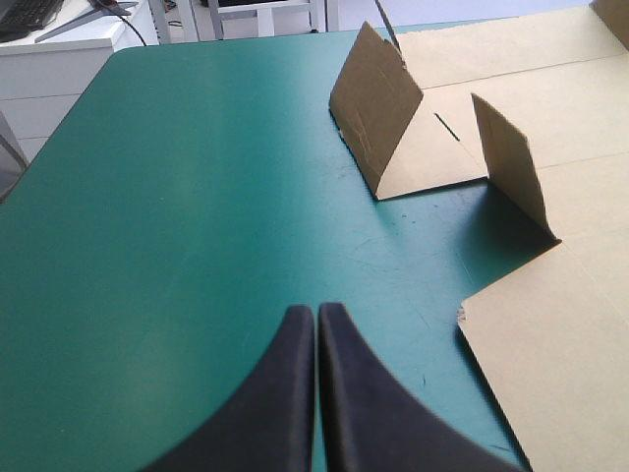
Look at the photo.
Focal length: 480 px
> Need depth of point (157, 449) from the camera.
0.275 m
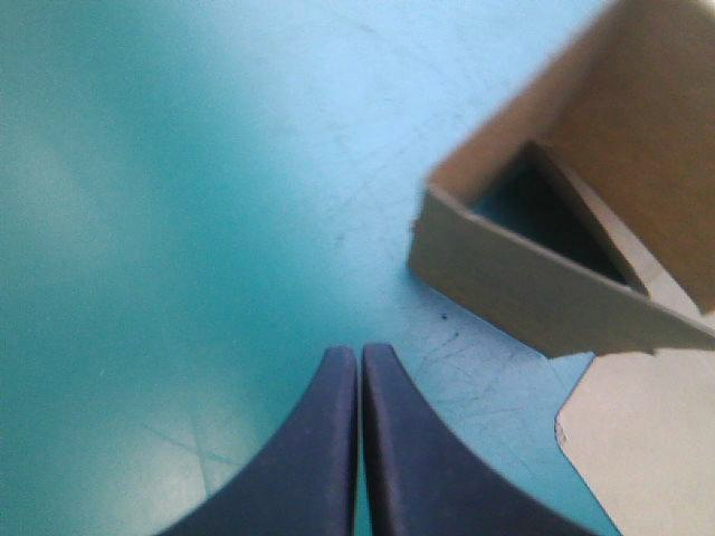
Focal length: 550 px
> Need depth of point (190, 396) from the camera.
0.335 m
